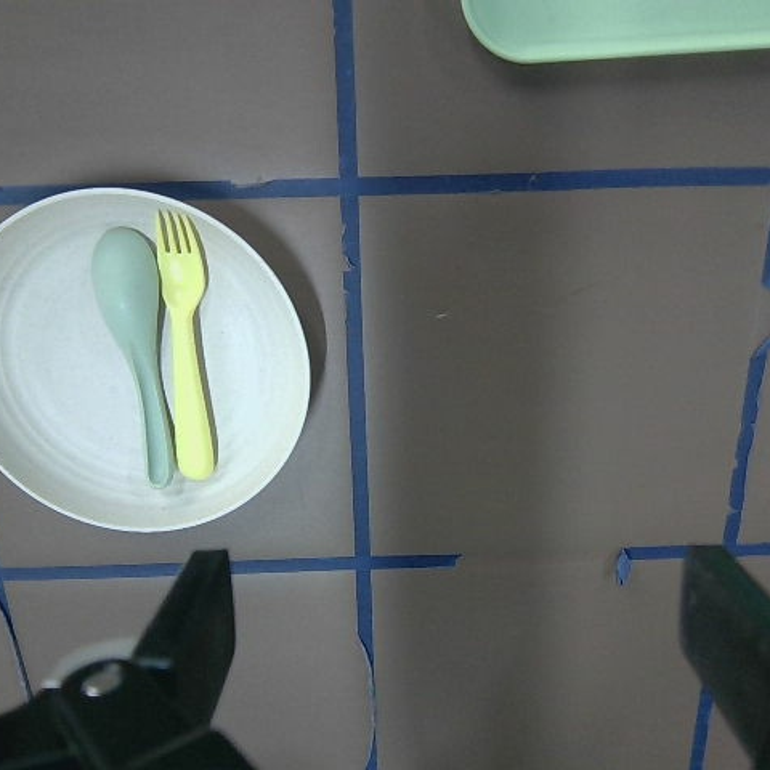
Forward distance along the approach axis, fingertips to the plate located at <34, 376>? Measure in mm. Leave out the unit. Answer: 274
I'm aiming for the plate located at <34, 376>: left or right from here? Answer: left
